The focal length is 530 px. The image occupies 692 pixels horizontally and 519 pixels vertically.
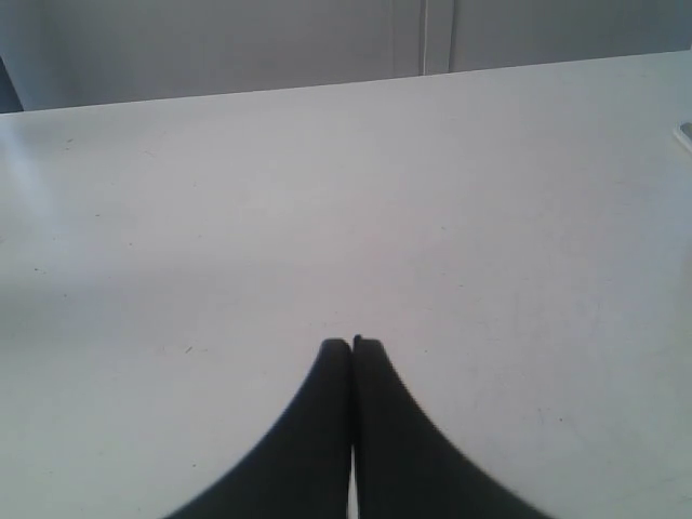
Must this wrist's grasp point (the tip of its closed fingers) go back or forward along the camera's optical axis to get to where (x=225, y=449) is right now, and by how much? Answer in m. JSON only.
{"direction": "forward", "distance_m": 0.155}

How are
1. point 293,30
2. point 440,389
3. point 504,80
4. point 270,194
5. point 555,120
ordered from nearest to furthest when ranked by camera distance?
1. point 440,389
2. point 270,194
3. point 555,120
4. point 504,80
5. point 293,30

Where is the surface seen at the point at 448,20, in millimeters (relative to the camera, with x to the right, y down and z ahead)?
(192, -399, 991)

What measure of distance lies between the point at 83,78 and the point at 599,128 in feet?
2.665

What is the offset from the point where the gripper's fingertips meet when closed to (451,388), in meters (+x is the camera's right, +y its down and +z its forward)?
(0.058, 0.053, 0.178)

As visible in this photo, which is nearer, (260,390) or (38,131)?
(260,390)

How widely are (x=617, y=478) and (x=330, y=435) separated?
23.2 cm

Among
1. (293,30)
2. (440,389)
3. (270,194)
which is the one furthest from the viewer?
(293,30)

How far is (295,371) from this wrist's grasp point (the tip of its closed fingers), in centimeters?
20.2

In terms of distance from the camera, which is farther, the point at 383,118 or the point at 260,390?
the point at 383,118

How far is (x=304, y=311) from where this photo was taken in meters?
0.355

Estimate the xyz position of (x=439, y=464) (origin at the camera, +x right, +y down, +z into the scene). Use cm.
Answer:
(1.3, 3.0, 7.1)

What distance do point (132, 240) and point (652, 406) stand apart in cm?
37.9

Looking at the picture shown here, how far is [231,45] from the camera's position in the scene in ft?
3.072

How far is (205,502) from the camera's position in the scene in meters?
0.062

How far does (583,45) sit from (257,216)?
0.870m

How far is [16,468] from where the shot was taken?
0.892 feet

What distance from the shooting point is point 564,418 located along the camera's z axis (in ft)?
0.914

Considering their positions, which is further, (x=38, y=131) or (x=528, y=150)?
(x=38, y=131)

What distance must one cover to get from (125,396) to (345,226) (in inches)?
8.17

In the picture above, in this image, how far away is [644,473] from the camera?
25.3cm

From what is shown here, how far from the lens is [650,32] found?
1060 mm

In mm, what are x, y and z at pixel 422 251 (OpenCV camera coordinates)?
(59, 12, 405)

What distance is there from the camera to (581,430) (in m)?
0.273

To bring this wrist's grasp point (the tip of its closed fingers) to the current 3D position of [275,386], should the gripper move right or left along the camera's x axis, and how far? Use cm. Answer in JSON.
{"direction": "left", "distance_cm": 4.1}

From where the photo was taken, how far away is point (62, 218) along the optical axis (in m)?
0.472
